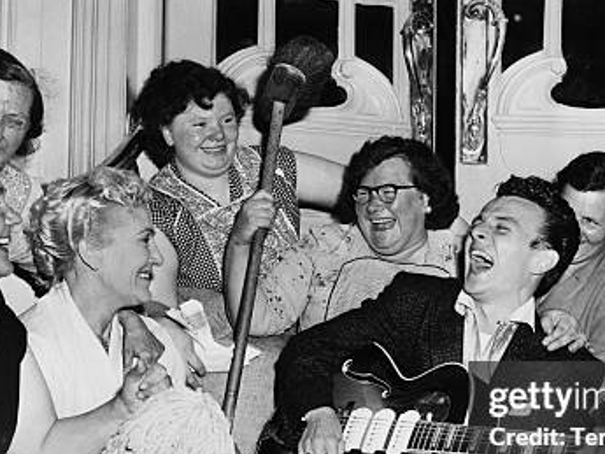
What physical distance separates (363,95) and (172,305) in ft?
3.40

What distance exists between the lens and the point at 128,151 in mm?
3488

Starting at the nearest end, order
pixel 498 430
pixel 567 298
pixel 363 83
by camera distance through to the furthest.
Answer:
1. pixel 498 430
2. pixel 567 298
3. pixel 363 83

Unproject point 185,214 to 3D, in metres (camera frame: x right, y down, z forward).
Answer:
(-0.24, -0.02, 3.37)

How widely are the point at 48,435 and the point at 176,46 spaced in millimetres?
1478

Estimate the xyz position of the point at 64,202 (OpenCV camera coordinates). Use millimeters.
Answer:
(-419, -43, 2901)

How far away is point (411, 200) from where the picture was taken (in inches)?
129

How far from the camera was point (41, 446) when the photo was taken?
8.41 ft

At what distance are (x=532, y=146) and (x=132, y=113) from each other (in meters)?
1.03

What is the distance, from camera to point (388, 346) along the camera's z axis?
2873mm

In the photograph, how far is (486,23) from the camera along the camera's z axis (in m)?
4.06

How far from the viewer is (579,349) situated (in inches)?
113

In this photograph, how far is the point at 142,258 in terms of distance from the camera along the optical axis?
2844mm

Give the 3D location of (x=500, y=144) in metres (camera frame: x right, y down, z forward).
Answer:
(0.49, -0.20, 4.02)

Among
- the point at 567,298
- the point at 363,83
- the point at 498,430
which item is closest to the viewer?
the point at 498,430

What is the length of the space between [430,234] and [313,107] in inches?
26.4

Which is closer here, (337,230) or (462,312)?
(462,312)

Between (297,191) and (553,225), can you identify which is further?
(297,191)

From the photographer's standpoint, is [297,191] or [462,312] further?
[297,191]

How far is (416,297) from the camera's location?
2.91 metres

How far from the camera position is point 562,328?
9.41 feet

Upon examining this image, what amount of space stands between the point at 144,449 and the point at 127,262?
1.72ft

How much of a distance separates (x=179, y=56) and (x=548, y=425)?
1.56 meters
